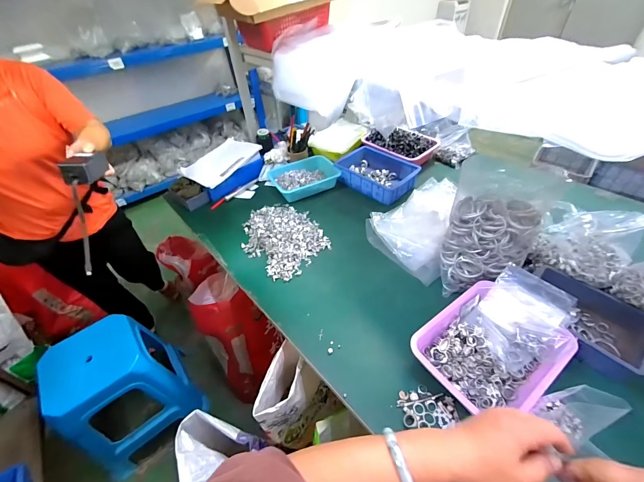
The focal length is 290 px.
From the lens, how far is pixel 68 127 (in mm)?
899

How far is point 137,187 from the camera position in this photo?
2.292 m

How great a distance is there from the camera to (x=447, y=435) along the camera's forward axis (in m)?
0.296

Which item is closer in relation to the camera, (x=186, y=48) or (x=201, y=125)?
(x=186, y=48)

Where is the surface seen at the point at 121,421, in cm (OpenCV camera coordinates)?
(-89.0, 80.4, 128.5)

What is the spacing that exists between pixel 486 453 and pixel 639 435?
1.790 feet

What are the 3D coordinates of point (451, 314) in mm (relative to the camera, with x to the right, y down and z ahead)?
(307, 174, 684)

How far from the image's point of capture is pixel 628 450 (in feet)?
1.832

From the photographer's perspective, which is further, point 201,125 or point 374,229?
point 201,125

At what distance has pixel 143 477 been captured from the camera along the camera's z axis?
112.2cm

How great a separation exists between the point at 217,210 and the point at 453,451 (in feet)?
3.444

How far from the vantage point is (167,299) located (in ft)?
5.333

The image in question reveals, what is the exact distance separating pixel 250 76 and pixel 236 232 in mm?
1993

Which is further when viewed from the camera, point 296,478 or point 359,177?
point 359,177

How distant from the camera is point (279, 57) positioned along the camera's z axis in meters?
0.895

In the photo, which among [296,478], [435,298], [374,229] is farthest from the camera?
[374,229]

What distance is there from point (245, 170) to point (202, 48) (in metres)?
1.727

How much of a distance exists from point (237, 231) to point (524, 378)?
893 mm

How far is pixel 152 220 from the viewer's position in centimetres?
225.0

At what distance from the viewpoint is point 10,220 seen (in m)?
0.924

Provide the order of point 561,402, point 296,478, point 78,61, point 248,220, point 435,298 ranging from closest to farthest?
point 296,478 → point 561,402 → point 435,298 → point 248,220 → point 78,61

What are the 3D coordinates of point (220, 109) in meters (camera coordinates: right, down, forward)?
(-0.858, -1.112, 2.450)

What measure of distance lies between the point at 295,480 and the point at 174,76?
2787 millimetres
